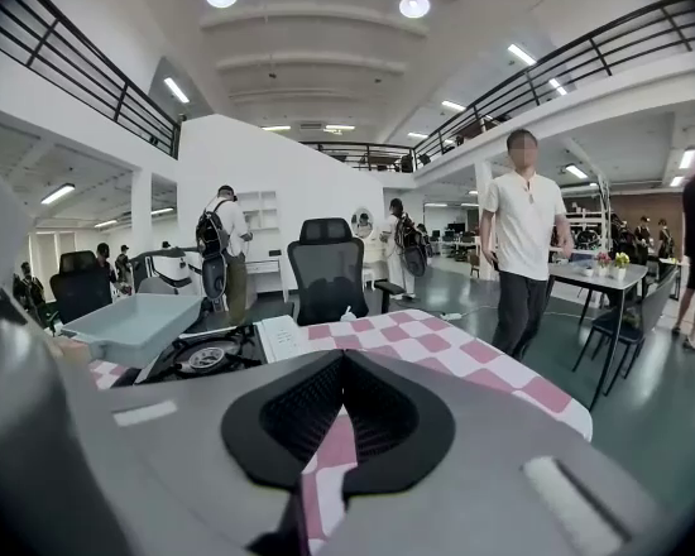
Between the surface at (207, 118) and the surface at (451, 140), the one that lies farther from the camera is the surface at (451, 140).
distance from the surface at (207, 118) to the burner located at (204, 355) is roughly 4.62 m
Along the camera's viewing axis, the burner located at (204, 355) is 0.30 m out.
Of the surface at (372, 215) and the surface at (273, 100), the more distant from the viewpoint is the surface at (273, 100).
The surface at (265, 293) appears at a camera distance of 3.48 m.
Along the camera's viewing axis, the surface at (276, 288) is 3.48 m out.
